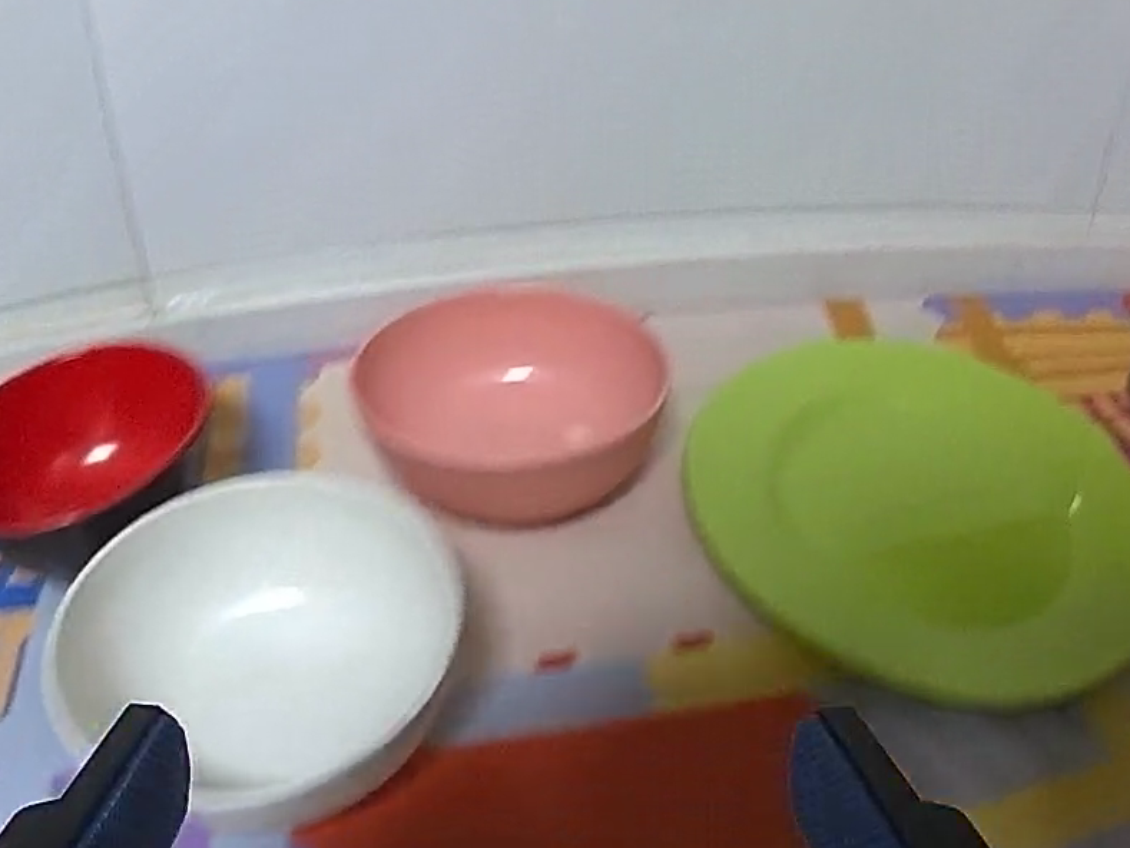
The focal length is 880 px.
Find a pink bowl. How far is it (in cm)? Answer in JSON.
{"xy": [510, 407], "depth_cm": 37.8}
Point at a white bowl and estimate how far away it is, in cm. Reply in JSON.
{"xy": [295, 615], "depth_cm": 29.1}
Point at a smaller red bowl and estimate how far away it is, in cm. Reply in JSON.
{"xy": [65, 453], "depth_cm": 34.7}
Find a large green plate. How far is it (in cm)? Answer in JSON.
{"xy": [900, 504], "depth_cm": 33.3}
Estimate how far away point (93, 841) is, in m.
0.079
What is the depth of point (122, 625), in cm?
26.5
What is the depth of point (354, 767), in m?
0.209
